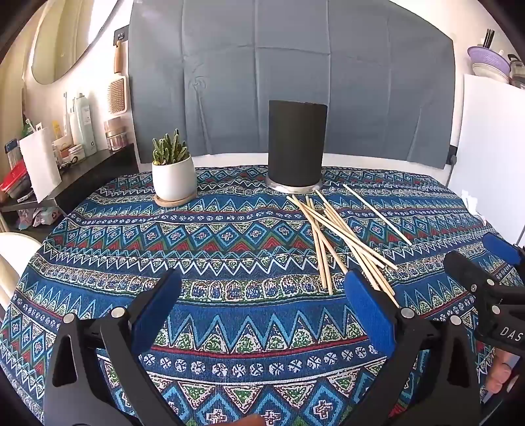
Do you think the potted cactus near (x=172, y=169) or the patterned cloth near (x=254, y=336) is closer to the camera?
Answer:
patterned cloth
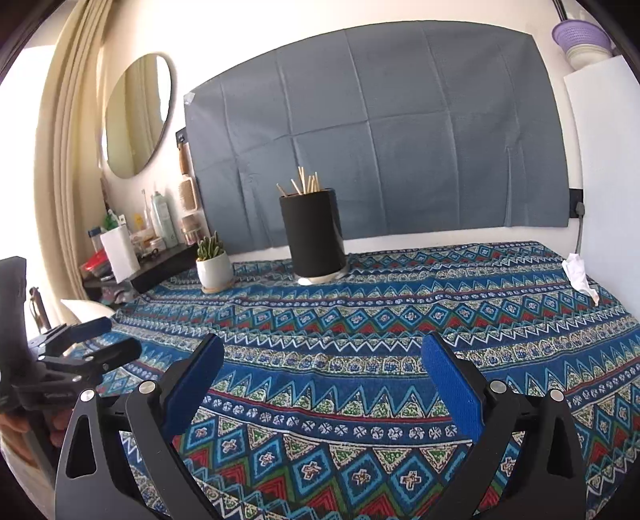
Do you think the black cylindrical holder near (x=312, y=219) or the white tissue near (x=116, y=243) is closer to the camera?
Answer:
black cylindrical holder
